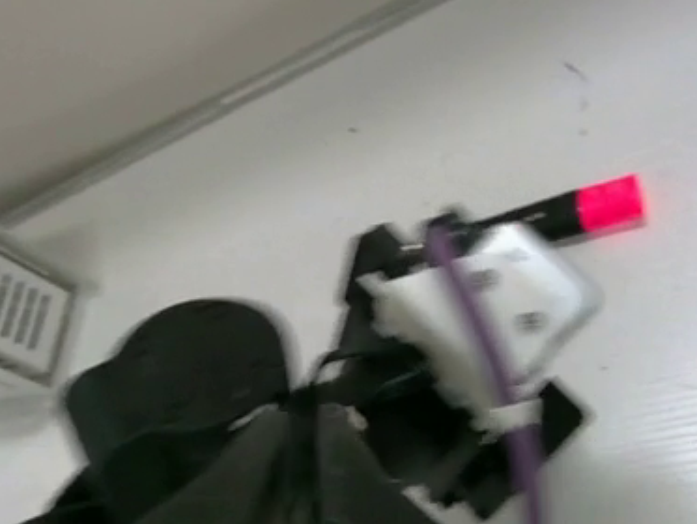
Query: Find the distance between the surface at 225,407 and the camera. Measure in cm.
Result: Roughly 20.5 cm.
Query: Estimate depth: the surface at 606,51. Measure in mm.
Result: Roughly 480 mm.
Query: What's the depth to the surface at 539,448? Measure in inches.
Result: Roughly 10.5 in.
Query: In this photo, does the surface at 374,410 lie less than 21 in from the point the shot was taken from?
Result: Yes.
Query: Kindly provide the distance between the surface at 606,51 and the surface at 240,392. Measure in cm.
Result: Roughly 37.3 cm.
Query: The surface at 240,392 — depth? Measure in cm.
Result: Roughly 20.9 cm.
